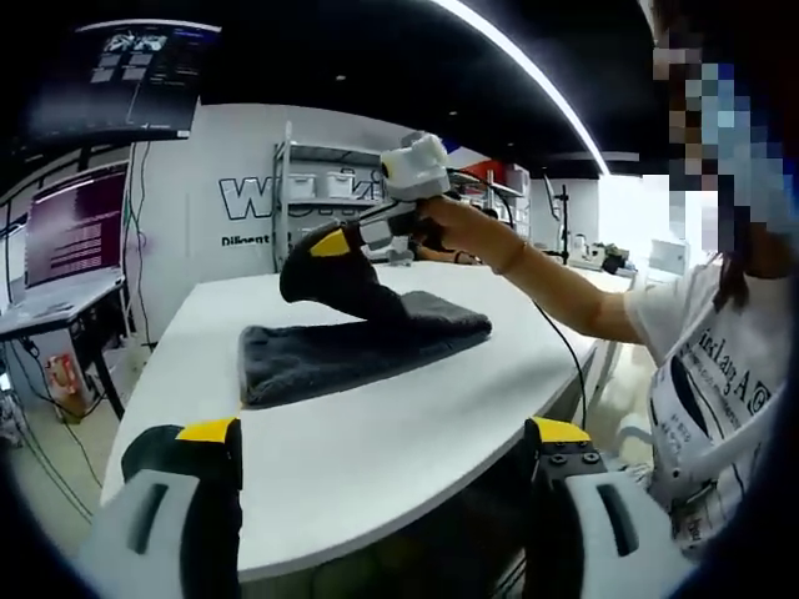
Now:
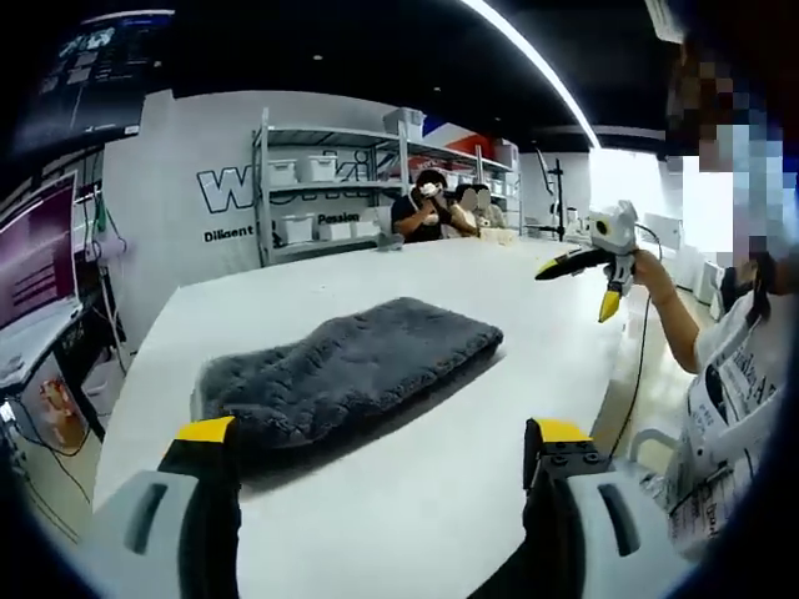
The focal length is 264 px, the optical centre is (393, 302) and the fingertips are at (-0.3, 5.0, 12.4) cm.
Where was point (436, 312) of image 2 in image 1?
[439, 303]
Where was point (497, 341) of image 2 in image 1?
[487, 327]
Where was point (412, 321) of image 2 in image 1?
[419, 307]
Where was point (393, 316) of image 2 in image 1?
[405, 302]
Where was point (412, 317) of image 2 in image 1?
[419, 304]
